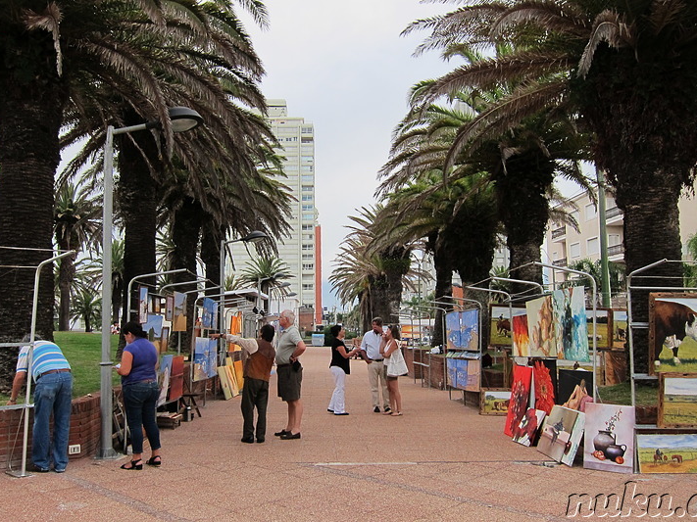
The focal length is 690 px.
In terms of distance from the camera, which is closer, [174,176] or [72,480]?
[72,480]

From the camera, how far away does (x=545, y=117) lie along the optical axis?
15.5 meters

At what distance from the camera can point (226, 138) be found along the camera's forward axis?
1456cm

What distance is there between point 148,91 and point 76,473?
20.7 ft

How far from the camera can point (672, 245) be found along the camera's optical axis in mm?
10623

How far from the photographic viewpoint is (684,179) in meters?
10.9

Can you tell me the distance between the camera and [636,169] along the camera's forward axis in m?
10.8

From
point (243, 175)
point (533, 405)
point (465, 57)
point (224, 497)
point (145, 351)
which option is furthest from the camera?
point (243, 175)

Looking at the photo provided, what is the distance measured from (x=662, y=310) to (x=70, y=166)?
1567cm

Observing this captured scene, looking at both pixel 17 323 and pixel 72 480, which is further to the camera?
pixel 17 323

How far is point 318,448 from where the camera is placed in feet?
31.0

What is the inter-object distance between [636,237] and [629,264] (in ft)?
1.59

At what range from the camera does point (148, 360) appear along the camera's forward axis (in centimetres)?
822

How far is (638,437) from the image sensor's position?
7961 millimetres

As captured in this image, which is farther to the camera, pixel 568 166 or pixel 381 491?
pixel 568 166

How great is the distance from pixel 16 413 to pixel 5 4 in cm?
581

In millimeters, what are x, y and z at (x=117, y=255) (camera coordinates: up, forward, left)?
(426, 50029, 16758)

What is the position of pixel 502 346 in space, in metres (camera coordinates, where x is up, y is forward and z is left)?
(-1.94, 15.65, -3.50)

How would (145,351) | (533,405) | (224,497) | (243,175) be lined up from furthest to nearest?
1. (243,175)
2. (533,405)
3. (145,351)
4. (224,497)

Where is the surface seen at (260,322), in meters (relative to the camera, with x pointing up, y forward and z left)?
(-2.62, 29.29, 3.74)

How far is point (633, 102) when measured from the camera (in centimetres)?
1062

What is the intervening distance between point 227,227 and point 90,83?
12342 millimetres

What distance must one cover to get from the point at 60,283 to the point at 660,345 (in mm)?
29900
